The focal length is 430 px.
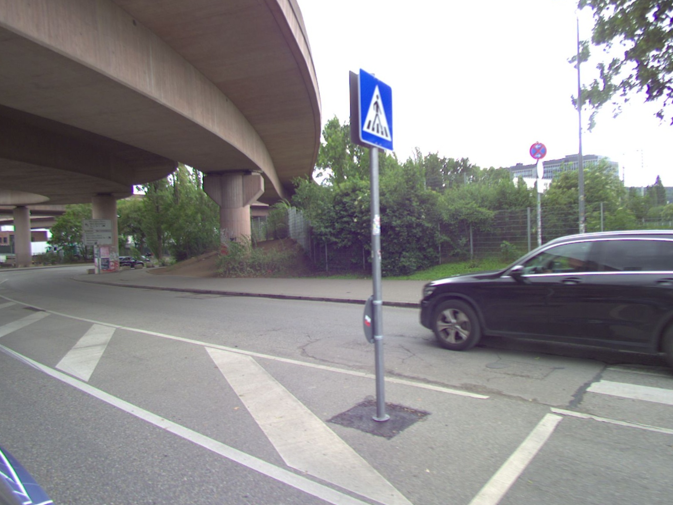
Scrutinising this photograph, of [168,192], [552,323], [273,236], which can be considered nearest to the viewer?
[552,323]

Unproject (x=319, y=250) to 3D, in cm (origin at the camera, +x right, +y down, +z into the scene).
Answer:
(-82, -11, 2202)

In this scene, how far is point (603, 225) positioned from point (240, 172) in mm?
21860

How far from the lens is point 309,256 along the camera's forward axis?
82.0 ft

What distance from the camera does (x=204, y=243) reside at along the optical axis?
42523 millimetres

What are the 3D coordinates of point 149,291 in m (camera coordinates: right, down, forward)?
(-8.72, 1.75, 20.69)

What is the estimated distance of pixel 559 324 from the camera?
5.29 meters

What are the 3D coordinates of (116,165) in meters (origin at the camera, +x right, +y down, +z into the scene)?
(-17.00, -6.54, 34.19)

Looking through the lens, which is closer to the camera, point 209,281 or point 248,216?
point 209,281

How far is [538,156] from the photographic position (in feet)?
32.6

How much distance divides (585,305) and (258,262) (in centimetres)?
2136

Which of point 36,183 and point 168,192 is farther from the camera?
point 168,192

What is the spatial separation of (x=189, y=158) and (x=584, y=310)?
21137 mm

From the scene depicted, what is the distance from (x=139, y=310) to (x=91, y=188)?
27.7m

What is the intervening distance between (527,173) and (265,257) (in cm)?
1662

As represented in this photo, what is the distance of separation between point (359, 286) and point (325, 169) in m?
43.3

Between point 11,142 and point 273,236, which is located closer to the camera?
point 11,142

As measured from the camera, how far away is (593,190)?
1672 centimetres

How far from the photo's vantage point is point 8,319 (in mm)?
11351

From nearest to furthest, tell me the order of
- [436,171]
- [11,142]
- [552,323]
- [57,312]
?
[552,323] → [57,312] → [11,142] → [436,171]

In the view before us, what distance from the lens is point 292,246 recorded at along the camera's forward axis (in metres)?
29.1

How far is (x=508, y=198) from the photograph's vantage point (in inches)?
695

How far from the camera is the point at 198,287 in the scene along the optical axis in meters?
19.7
